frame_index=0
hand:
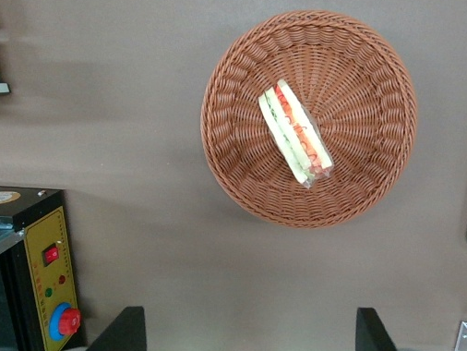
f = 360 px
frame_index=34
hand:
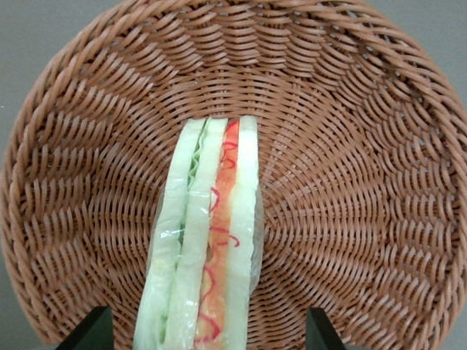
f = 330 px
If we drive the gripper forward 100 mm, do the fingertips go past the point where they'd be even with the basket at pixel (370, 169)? yes
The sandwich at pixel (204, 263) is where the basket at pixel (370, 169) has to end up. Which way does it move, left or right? left
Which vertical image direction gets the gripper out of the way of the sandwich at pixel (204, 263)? down
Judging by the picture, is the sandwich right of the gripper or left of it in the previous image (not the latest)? right
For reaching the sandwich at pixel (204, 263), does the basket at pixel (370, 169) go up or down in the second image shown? down
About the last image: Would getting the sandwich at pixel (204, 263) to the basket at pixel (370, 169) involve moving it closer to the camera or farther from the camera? farther
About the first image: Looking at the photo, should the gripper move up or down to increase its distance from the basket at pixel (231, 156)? down
